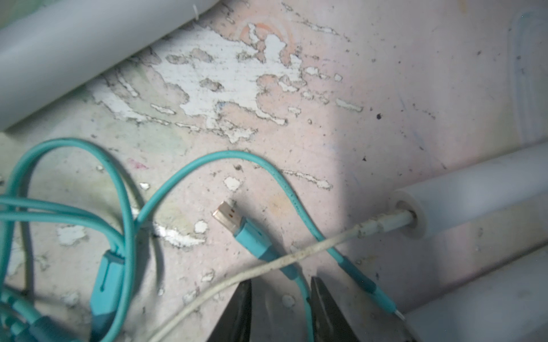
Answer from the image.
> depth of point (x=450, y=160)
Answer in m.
About 0.117 meters
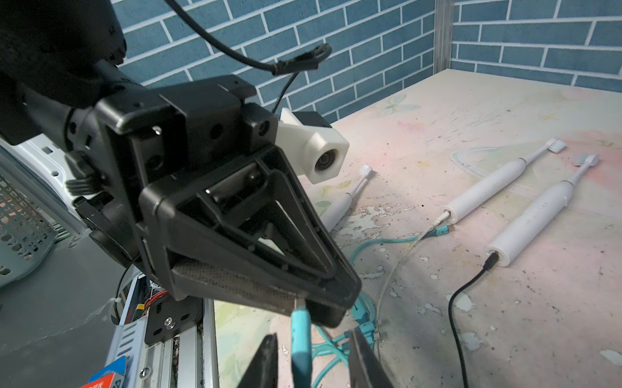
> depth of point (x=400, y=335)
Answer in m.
About 0.234 meters
